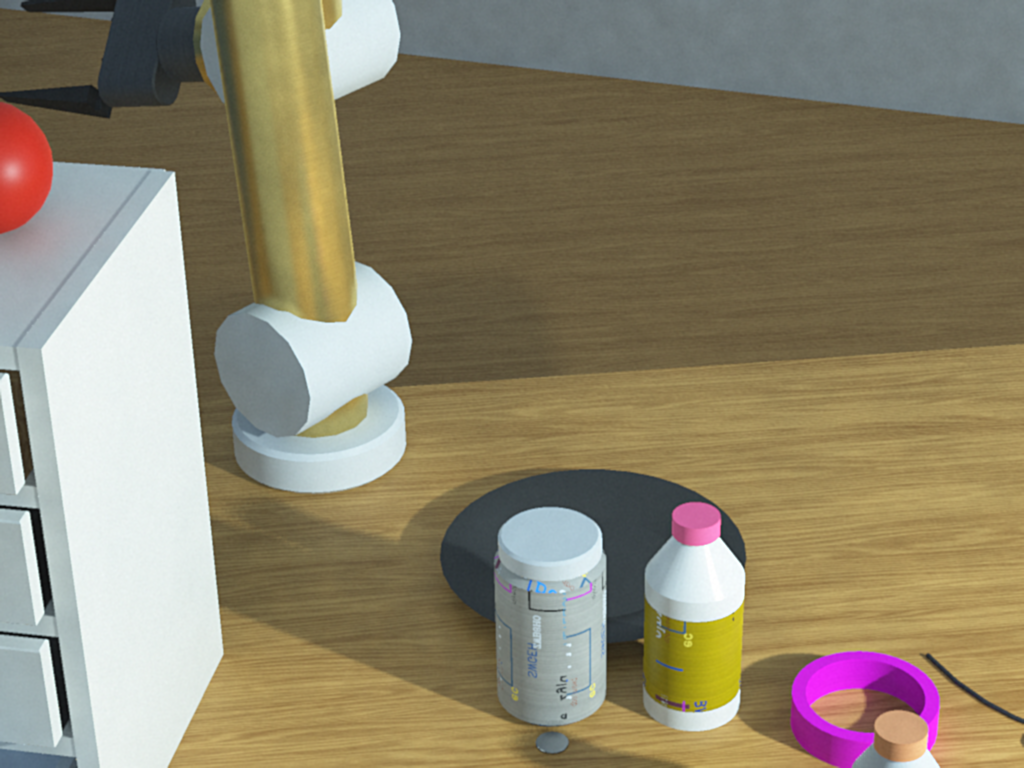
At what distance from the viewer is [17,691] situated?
128.7cm

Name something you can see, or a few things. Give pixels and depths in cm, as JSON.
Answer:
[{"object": "bottle", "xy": [693, 625], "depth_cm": 142.4}, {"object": "coin", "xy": [552, 743], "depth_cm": 145.5}]

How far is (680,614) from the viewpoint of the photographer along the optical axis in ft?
4.67

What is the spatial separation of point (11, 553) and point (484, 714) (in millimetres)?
376

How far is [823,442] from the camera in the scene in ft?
5.80

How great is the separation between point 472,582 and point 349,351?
0.21m

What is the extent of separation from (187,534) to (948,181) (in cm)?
307.9

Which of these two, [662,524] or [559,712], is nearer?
[559,712]

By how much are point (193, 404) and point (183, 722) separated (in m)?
0.21

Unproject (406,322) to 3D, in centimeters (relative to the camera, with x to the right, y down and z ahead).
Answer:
(-8.0, -4.7, 172.5)

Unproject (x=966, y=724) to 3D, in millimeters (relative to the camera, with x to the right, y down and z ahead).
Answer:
(293, 219, 1467)

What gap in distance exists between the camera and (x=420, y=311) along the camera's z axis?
3900mm

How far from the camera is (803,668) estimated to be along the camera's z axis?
1.48m

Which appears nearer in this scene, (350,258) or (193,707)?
(193,707)

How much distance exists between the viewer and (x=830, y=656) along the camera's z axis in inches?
58.76

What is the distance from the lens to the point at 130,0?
1.76m

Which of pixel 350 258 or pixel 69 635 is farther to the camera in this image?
pixel 350 258

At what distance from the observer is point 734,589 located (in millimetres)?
1425
